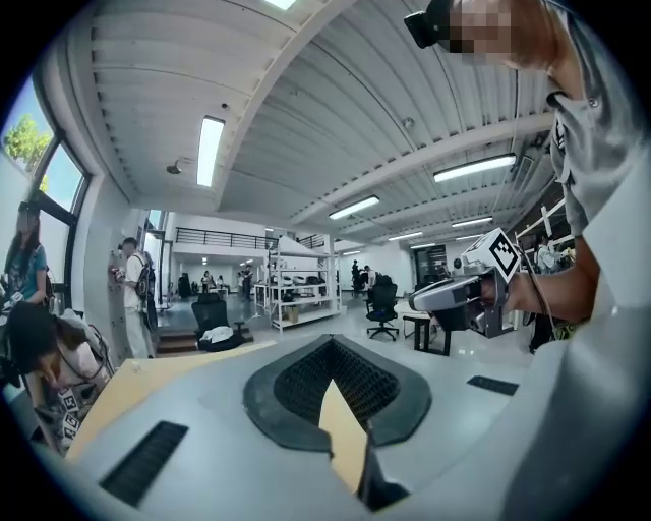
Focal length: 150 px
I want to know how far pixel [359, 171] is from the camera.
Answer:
2.298 m
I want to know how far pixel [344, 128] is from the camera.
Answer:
1.463 m
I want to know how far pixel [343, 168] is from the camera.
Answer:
2.216 m
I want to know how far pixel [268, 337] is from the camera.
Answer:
2.777 m
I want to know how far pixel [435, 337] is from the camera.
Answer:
2.260 m
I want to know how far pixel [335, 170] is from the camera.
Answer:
2.259 m
